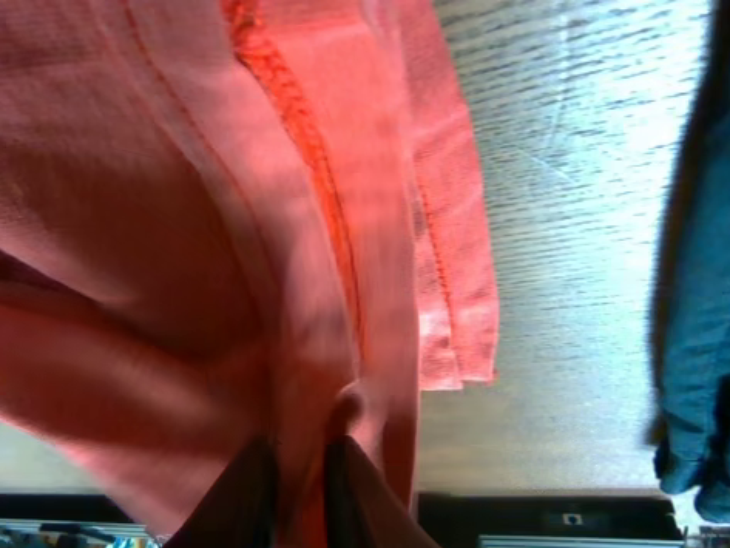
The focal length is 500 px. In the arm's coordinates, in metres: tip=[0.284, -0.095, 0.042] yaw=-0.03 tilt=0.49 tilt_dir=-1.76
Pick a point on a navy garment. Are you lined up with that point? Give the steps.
Navy garment: pixel (729, 352)
Where the gripper would land: (317, 246)
Gap right in the picture ≈ 0.113 m
Gap up in the picture ≈ -0.022 m
Picture right, in the arm's axes = (cos(yaw), sin(yaw)) = (cos(-0.03), sin(-0.03)) = (1.000, -0.030)
Picture up, in the arm's axes = (-sin(yaw), cos(yaw)) = (0.030, 1.000)
Move = gap right × picture right + gap up × picture up = 0.113 × (1.000, -0.030) + (-0.022) × (0.030, 1.000) = (0.112, -0.025) m
Target = tip + move = (0.284, -0.095) + (0.112, -0.025) = (0.396, -0.120) m
Distance to move = √(0.112² + (-0.025)²) = 0.115 m
Lined up (within 0.02 m)? 0.115 ≥ 0.02, so no
